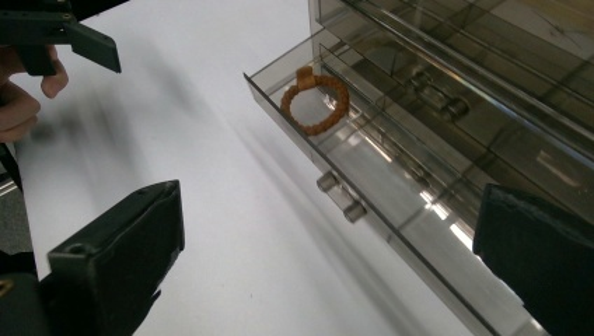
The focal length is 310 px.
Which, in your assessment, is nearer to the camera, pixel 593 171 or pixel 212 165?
pixel 593 171

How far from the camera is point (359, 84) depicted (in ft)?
0.753

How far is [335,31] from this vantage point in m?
0.215

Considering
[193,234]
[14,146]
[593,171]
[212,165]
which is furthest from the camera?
[14,146]

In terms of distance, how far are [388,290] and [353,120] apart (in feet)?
0.451

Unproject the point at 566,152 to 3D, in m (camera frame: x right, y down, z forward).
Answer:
(0.113, -0.007, 0.126)

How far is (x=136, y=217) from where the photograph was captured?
6.8 cm

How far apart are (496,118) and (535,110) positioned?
0.051 ft

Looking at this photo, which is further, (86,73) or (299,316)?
(86,73)

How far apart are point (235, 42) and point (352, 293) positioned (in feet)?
0.923

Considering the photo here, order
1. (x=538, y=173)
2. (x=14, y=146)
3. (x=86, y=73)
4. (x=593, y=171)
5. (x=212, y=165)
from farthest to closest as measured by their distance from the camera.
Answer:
(x=86, y=73)
(x=14, y=146)
(x=212, y=165)
(x=538, y=173)
(x=593, y=171)

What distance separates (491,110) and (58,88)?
0.314 meters

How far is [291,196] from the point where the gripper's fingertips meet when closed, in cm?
12.7

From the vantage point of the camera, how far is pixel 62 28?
220 mm

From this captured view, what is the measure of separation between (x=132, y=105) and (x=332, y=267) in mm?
254

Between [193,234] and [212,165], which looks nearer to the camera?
[193,234]

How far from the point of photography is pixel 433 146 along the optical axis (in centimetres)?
19.9

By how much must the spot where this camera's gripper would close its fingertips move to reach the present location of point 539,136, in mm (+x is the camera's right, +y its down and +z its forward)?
(97, -22, 18)

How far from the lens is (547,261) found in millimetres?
68

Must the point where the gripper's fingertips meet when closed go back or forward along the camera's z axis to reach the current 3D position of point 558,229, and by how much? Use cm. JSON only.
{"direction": "back", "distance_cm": 4.7}

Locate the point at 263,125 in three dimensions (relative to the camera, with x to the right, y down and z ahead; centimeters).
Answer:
(-2.9, -4.0, 27.6)

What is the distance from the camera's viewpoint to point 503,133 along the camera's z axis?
0.147 meters

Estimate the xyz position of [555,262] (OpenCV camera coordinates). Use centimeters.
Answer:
(5.7, 2.1, 6.6)

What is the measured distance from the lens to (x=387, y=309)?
0.626 feet

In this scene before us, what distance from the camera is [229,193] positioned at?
24.6 centimetres

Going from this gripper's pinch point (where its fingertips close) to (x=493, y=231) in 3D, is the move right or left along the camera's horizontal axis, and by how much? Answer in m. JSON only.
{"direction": "right", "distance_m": 0.045}

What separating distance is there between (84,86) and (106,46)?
0.152 metres
